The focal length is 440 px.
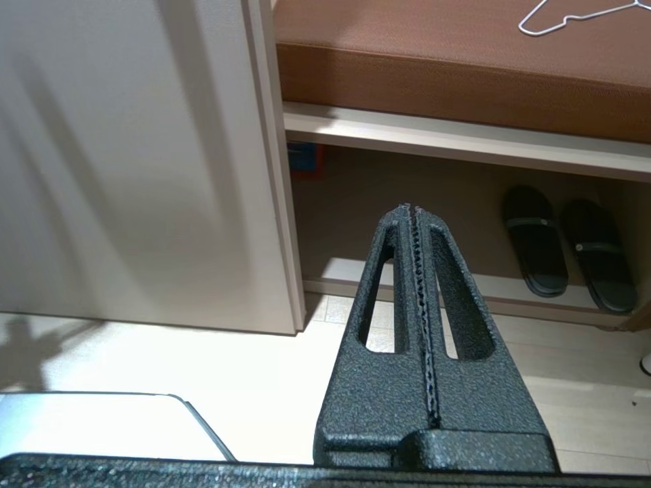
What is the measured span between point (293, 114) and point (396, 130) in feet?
0.461

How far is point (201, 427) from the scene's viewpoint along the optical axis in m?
0.721

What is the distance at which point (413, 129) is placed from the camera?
0.578m

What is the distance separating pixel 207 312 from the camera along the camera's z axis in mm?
823

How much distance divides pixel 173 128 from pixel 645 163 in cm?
59.4

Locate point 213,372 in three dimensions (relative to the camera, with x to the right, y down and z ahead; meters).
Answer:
(-0.206, 0.238, 0.825)

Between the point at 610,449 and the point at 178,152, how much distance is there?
2.827 feet

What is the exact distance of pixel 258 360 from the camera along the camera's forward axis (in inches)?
32.95

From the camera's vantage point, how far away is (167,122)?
48.1 centimetres

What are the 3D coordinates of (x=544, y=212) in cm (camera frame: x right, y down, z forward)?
(47.0, -6.8, 90.1)

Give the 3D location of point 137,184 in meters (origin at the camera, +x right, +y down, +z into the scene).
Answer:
(-0.236, -0.074, 0.568)

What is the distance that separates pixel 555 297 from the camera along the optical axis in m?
0.832

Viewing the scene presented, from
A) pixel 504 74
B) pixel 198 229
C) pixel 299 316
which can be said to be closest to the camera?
pixel 504 74

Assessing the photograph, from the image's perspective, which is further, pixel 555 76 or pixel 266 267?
pixel 266 267

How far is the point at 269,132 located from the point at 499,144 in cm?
30.3

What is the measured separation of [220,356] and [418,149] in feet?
1.771

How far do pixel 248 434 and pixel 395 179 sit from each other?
24.17 inches

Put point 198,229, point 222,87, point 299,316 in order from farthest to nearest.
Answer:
point 299,316 → point 198,229 → point 222,87

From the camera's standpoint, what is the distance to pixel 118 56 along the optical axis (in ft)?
1.395

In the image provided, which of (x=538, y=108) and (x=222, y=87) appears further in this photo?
(x=538, y=108)

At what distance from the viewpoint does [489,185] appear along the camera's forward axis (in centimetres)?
99.2

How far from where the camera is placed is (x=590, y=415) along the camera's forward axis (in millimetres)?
770

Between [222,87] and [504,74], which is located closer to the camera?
[222,87]
